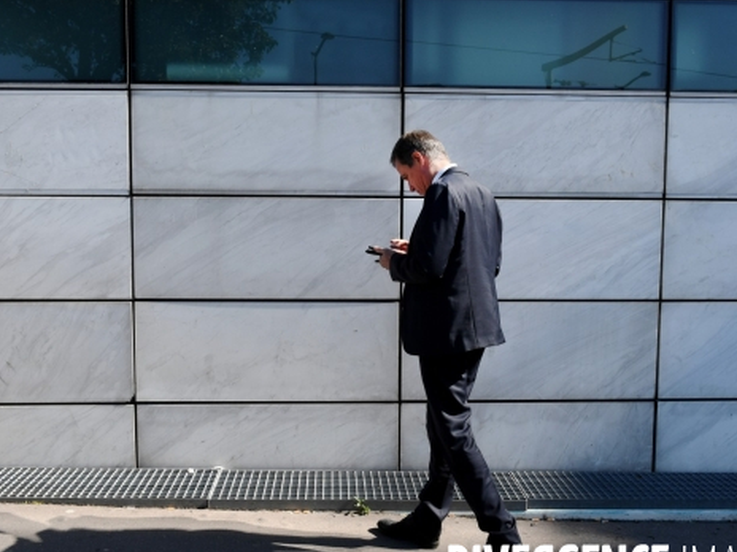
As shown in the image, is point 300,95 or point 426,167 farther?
point 300,95

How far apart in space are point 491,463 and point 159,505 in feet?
6.09

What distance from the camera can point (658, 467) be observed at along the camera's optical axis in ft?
16.9

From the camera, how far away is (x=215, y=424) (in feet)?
16.5

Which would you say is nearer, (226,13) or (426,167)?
(426,167)

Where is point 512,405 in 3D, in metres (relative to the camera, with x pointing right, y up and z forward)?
(0.83, -0.74, 5.07)

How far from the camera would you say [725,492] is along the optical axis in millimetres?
4839

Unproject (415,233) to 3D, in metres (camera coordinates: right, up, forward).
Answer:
(0.20, 0.18, 3.79)

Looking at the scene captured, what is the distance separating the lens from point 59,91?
4901 mm

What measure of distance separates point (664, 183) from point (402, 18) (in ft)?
5.76

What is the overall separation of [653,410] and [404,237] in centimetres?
177

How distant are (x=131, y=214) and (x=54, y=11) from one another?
1.20 meters

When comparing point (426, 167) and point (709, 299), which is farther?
point (709, 299)

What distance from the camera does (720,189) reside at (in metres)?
5.02

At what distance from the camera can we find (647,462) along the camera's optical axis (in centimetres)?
515

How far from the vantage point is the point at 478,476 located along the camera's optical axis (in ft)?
12.6

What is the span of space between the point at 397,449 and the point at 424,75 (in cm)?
213

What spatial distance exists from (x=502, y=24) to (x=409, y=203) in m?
1.15

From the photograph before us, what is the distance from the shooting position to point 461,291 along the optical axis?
383 centimetres

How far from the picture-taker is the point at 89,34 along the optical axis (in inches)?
194

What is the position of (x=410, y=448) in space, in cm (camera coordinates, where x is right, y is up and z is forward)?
(24, -99, 507)
